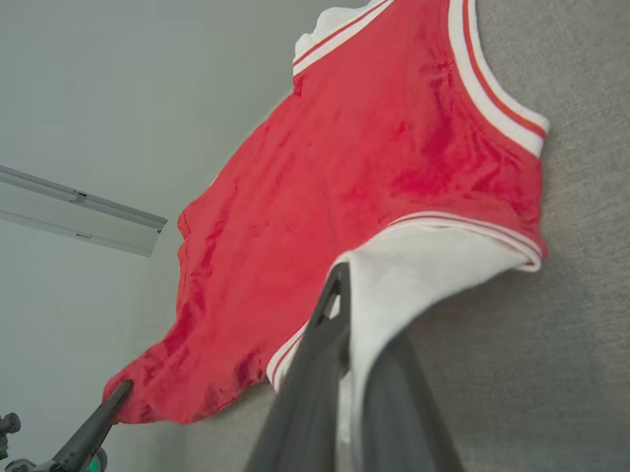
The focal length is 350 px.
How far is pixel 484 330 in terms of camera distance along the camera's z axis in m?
0.15

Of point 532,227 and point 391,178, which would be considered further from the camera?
point 391,178

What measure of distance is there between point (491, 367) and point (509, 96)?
13.0 cm

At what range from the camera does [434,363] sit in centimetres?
16.0

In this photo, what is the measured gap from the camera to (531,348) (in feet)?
0.43

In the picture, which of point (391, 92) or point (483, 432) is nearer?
point (483, 432)

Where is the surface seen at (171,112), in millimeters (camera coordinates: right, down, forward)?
(-310, -267, 792)

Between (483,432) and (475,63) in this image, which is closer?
(483,432)

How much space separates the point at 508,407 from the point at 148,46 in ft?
2.54

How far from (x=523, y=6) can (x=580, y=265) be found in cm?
14.5

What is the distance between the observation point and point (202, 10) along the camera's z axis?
0.61 meters

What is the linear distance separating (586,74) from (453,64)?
0.244 ft

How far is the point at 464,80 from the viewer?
191 mm

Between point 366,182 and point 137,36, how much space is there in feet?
2.08

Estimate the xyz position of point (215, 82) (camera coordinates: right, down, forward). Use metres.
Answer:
(-0.199, -0.310, 0.730)

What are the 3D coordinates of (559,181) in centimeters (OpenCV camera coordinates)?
(10.2, -2.3, 14.0)

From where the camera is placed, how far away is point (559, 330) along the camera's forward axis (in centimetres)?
12.6

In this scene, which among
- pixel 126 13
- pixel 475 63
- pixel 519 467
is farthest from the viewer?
pixel 126 13

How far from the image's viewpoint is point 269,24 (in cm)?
63.5

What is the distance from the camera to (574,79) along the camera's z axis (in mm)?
146

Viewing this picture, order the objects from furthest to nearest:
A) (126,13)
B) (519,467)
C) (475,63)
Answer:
(126,13), (475,63), (519,467)

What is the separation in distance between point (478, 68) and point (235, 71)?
2.045ft

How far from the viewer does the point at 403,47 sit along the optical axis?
0.24 m
